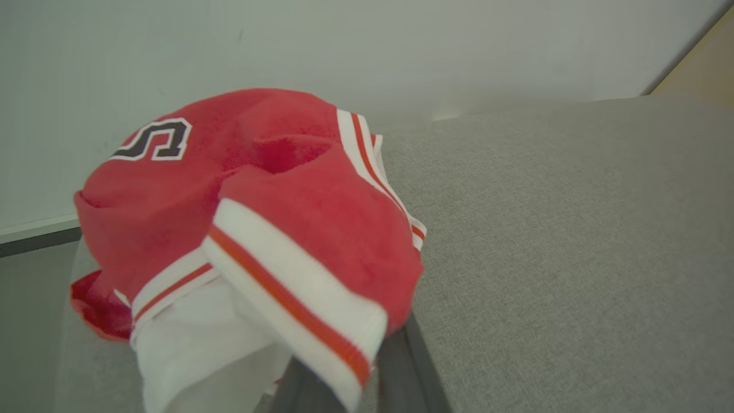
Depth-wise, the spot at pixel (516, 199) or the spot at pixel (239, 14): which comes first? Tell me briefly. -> It's the spot at pixel (516, 199).
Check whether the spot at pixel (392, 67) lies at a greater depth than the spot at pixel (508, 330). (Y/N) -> Y
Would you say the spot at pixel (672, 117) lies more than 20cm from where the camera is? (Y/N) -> Y
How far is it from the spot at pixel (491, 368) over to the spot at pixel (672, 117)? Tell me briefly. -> Estimated: 45.8cm.
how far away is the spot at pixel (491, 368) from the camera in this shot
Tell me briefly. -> Depth: 15.3cm.
